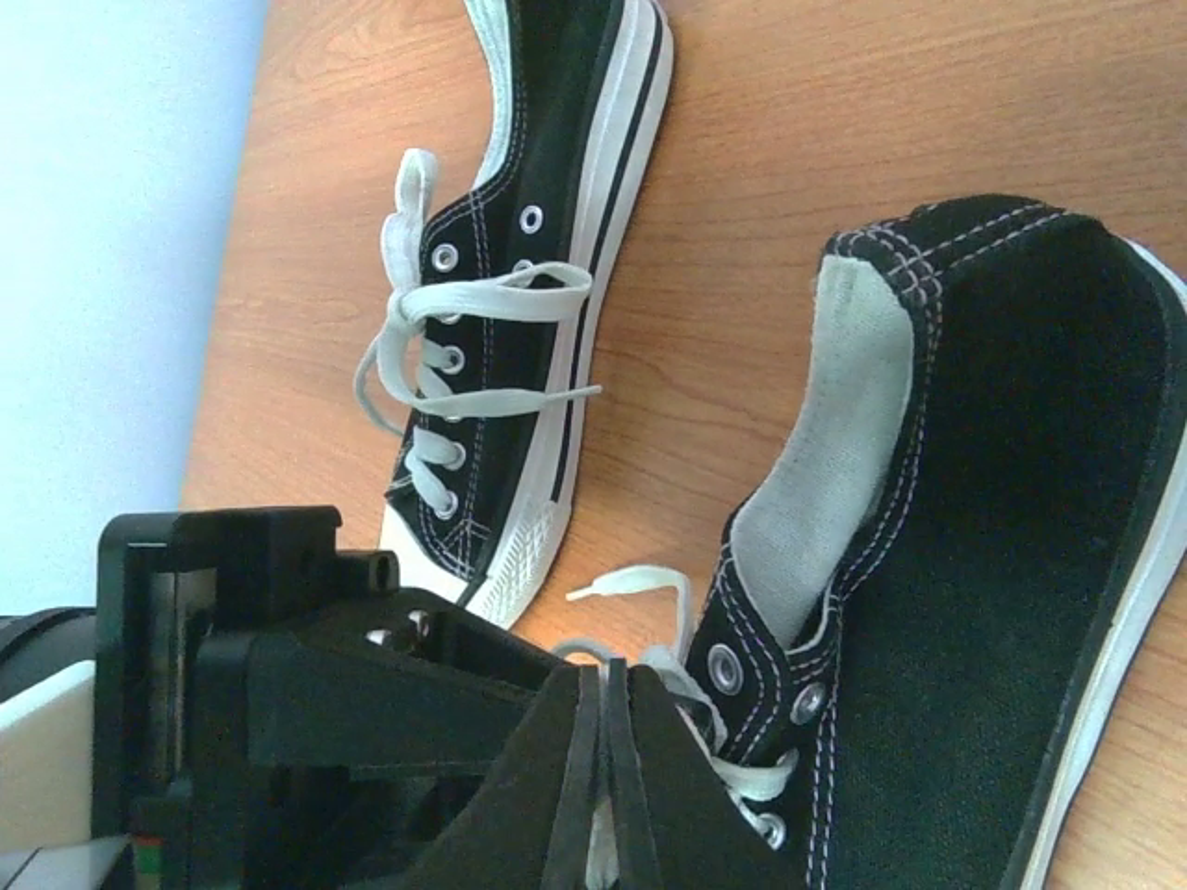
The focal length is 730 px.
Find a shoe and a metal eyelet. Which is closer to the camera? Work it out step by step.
Shoe: at (501, 279), depth ≈ 22.1 cm
Metal eyelet: at (724, 662), depth ≈ 13.7 cm
Depths: 13.7 < 22.1
Closer to the camera: metal eyelet
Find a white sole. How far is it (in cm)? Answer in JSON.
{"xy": [1156, 566], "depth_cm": 11.5}
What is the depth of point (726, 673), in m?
0.137
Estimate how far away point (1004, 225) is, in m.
0.109
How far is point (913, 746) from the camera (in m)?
0.134
